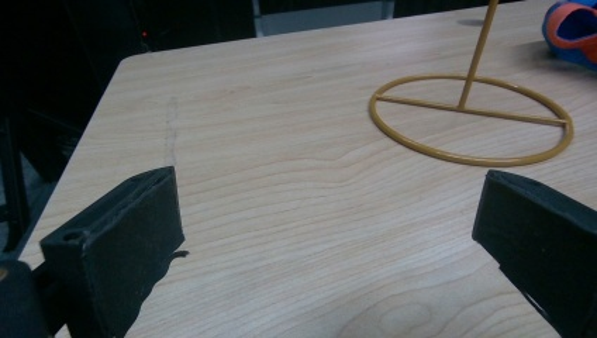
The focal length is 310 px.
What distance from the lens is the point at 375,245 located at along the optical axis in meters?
0.165

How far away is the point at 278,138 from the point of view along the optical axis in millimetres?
257

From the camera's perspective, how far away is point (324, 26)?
175.1cm

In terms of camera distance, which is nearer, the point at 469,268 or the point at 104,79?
the point at 469,268

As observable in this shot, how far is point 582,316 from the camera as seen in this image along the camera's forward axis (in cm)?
6.3

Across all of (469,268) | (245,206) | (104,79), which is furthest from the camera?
(104,79)

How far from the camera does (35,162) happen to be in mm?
1135

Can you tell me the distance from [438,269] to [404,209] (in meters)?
0.043

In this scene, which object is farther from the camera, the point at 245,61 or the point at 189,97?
the point at 245,61

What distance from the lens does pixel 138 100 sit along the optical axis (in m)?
0.337

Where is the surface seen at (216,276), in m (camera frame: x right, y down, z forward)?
(-0.042, 0.055, 0.157)

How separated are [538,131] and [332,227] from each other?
19.2 cm

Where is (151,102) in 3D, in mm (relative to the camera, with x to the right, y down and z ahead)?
(-161, -74, 333)

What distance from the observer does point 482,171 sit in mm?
208

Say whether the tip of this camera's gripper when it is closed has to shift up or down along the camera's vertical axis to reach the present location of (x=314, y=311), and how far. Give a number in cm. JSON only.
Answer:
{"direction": "down", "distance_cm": 5.8}

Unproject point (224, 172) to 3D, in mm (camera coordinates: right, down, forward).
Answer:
(-55, 2, 226)

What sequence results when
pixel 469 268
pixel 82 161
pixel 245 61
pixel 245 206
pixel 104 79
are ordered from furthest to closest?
1. pixel 104 79
2. pixel 245 61
3. pixel 82 161
4. pixel 245 206
5. pixel 469 268

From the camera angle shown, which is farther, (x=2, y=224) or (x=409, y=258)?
(x=2, y=224)

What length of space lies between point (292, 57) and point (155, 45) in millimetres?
1619

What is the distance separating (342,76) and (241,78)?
121 mm

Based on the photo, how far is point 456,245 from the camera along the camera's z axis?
16.2cm

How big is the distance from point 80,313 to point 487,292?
0.156 m

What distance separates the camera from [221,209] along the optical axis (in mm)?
195

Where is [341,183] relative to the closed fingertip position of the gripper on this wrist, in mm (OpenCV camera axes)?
(19, 2, 93)

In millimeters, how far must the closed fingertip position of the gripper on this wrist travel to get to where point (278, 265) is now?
66

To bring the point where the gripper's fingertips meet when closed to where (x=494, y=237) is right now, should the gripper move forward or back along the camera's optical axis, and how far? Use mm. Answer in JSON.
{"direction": "back", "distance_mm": 29}

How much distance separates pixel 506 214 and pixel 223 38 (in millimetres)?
1688
